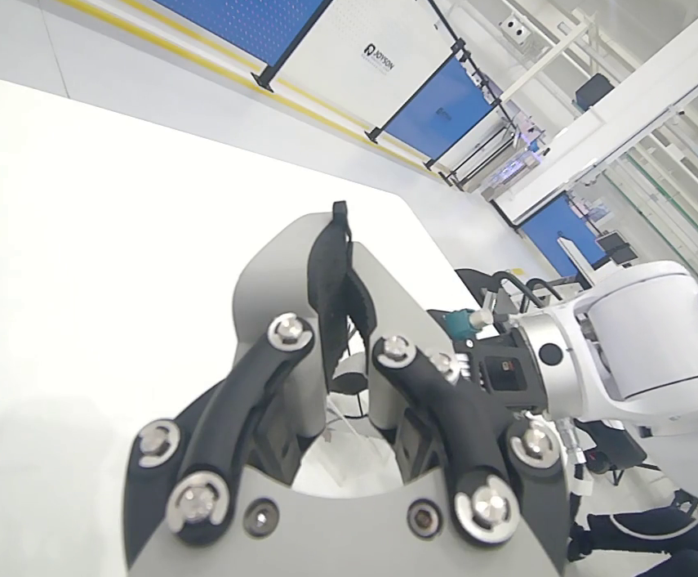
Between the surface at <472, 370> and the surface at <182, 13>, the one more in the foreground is the surface at <472, 370>.
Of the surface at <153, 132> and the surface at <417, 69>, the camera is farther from the surface at <417, 69>.
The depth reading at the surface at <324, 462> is 31 centimeters.
